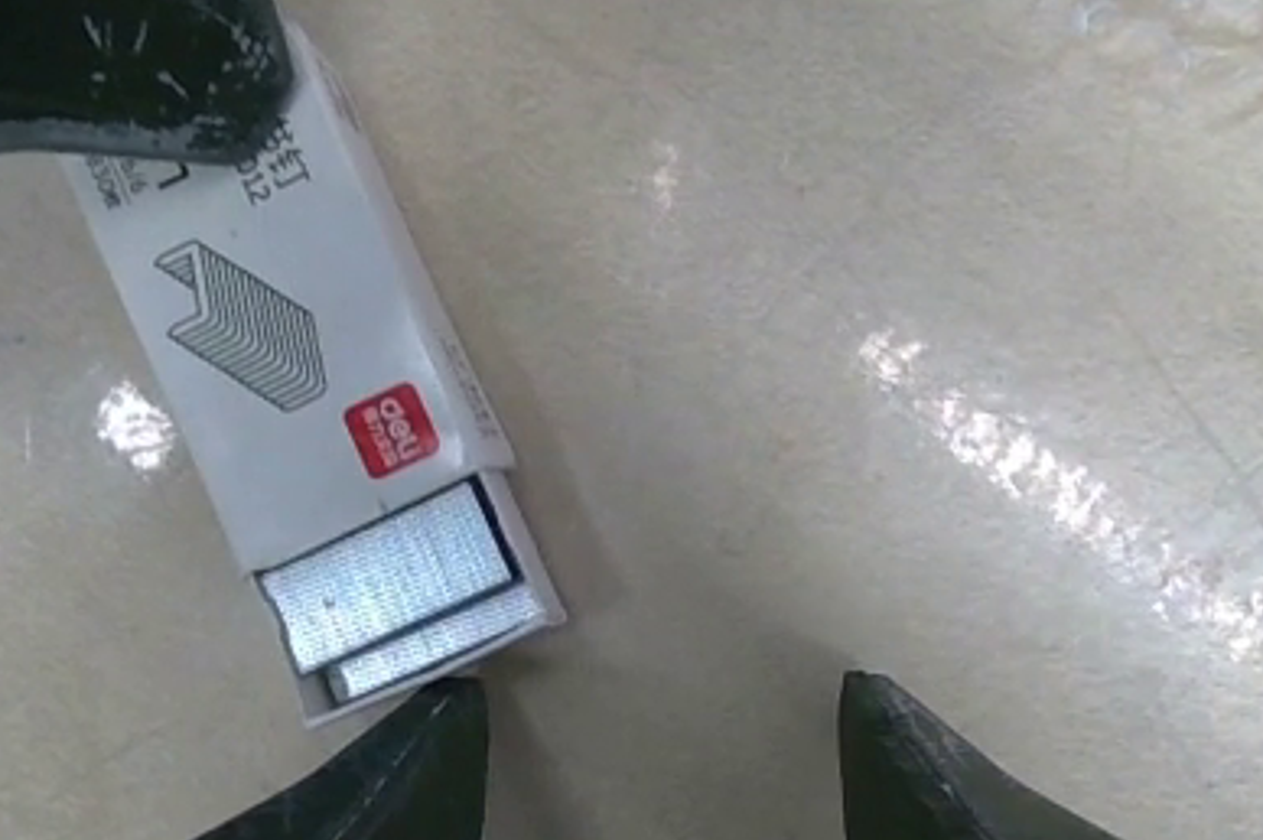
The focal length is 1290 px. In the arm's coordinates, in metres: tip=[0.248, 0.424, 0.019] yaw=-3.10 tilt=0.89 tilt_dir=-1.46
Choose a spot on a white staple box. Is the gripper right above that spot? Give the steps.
White staple box: at (301, 369)
Where the gripper would land: (659, 700)
Error right in the image ≈ -0.037 m
Error up in the image ≈ 0.038 m
Image right, in the arm's axes = (cos(yaw), sin(yaw)) = (cos(-3.10), sin(-3.10)) = (-0.999, -0.042)
Image up, in the arm's axes = (-sin(yaw), cos(yaw)) = (0.042, -0.999)
Move = error right · image right + error up · image up = -0.037 · (-0.999, -0.042) + 0.038 · (0.042, -0.999) = (0.039, -0.036) m
Target = tip + move = (0.248, 0.424) + (0.039, -0.036) = (0.287, 0.388) m
Length of the move = √(0.039² + (-0.036)²) = 0.053 m
Lined up (within 0.02 m)? 0.053 ≥ 0.02, so no
